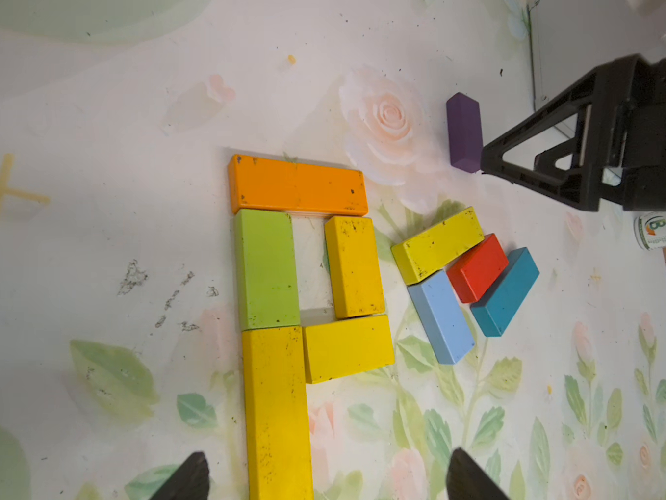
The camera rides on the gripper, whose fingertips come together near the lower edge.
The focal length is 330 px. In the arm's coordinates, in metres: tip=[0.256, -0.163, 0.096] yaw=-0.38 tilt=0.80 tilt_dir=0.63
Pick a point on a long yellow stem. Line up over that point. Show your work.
Long yellow stem: pixel (277, 429)
Where the gripper would land: (256, 422)
Error right in the picture: about 0.011 m
Error up in the picture: about -0.003 m
Picture right, in the arm's axes = (cos(yaw), sin(yaw)) = (cos(-0.38), sin(-0.38)) = (0.929, -0.371)
Picture up, in the arm's axes = (-sin(yaw), cos(yaw)) = (0.371, 0.929)
Move = error right * picture right + error up * picture up = 0.011 * (0.929, -0.371) + (-0.003) * (0.371, 0.929) = (0.009, -0.007) m
Goal = tip + move = (0.256, -0.163) + (0.009, -0.007) = (0.265, -0.170) m
Distance to move = sqrt(0.009^2 + (-0.007)^2) = 0.011 m
Already lined up (within 0.02 m)? 0.011 < 0.02, so yes
